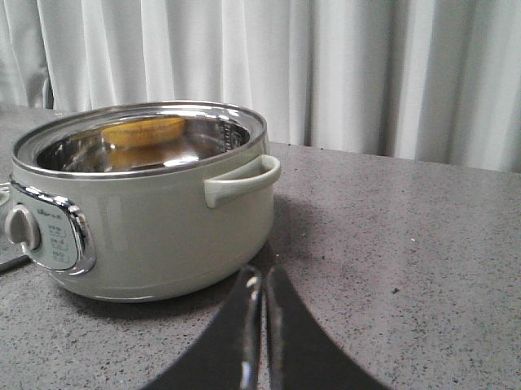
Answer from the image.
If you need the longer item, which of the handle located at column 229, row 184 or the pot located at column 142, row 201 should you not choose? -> the handle
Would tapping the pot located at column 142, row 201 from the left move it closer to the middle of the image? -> yes
